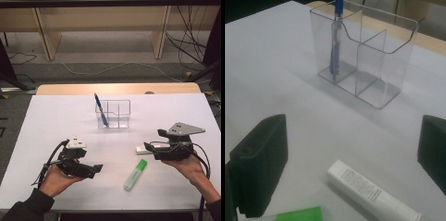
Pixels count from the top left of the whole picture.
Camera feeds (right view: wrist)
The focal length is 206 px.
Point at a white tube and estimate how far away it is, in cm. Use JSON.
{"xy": [373, 194], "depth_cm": 18.0}
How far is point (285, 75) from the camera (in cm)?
34.2
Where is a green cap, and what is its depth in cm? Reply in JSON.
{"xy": [297, 217], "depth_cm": 17.6}
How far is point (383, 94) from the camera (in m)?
0.261
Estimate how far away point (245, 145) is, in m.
0.071
